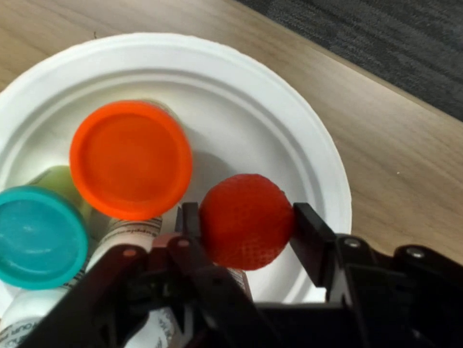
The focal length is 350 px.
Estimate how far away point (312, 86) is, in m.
0.188
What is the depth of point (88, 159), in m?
0.144
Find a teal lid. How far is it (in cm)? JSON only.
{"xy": [29, 231], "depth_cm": 15.9}
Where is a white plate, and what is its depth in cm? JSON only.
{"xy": [254, 128], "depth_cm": 18.5}
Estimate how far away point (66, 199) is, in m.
0.160
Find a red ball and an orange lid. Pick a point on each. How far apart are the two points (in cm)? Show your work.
Red ball: at (246, 208), depth ≈ 14.9 cm
Orange lid: at (130, 151), depth ≈ 14.2 cm
Offset across the image ≈ 5.3 cm
Depth offset = 14.9 − 14.2 = 0.7 cm
Distance = √(offset across the image² + depth offset²) = √(5.3² + 0.7²) = 5.3 cm
